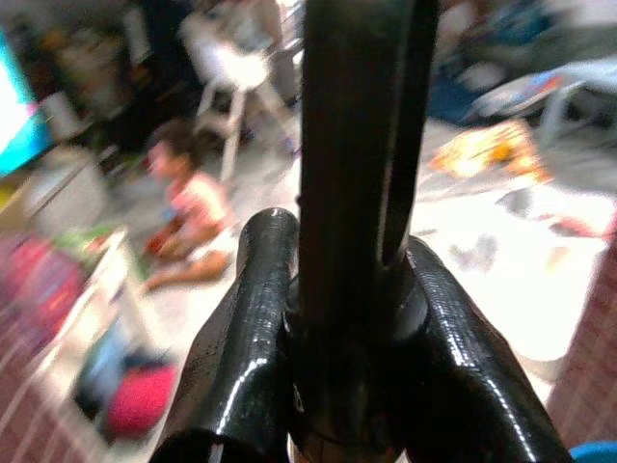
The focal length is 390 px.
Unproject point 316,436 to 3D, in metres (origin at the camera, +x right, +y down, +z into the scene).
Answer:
(0.001, 0.035, 0.067)

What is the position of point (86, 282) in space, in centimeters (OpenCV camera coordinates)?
(-49.7, 11.0, 85.9)

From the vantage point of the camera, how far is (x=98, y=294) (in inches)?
34.26

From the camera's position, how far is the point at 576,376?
2.225ft

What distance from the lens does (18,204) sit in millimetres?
869

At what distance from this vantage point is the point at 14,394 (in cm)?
51.0

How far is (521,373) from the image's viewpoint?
0.061m

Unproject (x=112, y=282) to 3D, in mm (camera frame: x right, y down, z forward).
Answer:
(-475, 119, 929)

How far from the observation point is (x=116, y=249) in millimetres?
972

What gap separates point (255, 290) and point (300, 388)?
0.057 feet

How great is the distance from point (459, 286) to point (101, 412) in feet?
3.492

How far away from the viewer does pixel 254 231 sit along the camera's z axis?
0.090 metres

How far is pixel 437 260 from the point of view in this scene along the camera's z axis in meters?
0.082

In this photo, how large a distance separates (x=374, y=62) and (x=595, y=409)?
32.06 inches

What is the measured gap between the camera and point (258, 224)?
0.304 feet
